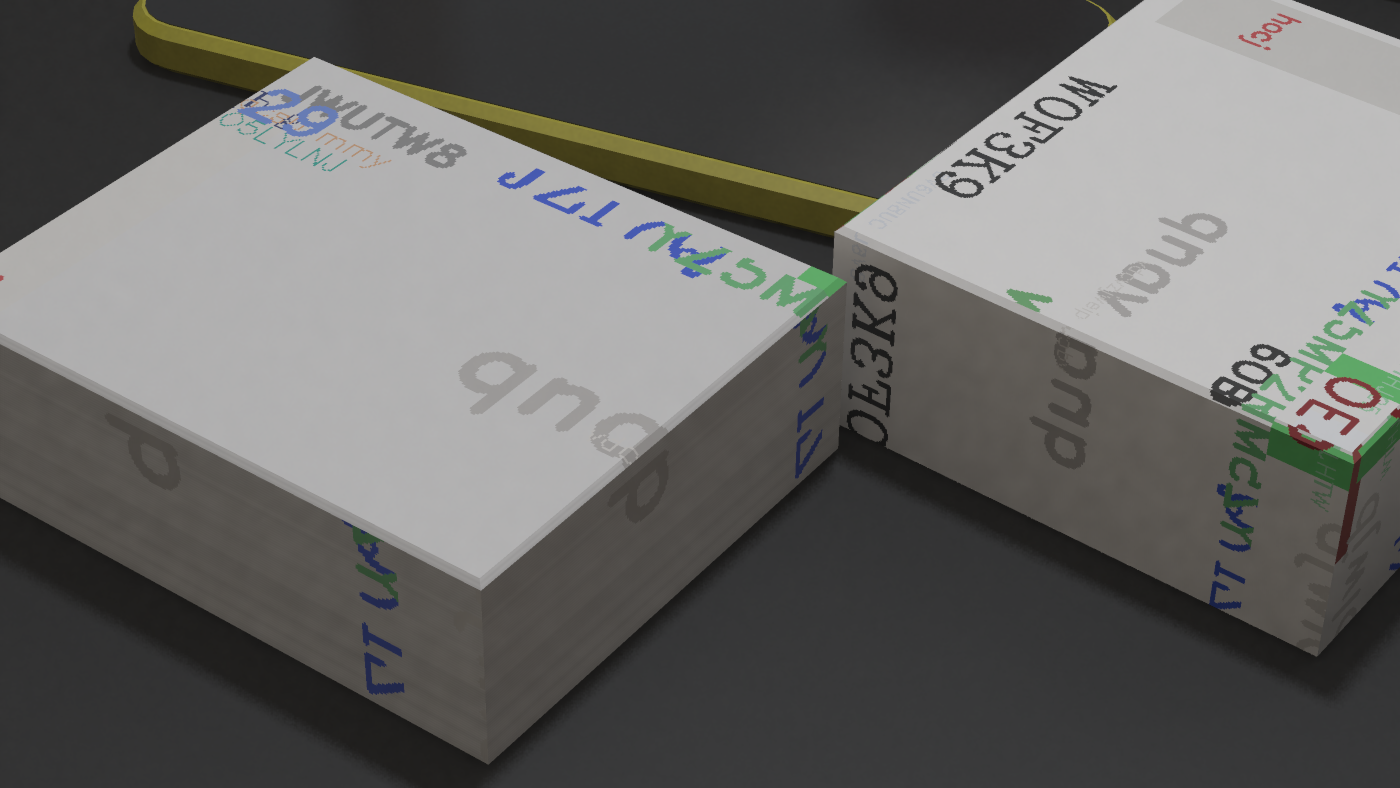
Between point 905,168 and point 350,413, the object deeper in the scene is point 905,168.
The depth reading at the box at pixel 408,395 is 0.34 m.
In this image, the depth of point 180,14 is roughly 0.45 m.
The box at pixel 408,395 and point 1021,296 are 0.07 m apart.
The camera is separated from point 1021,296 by 0.36 m.
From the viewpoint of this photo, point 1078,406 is 0.36 m away.
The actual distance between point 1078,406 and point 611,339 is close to 0.06 m.
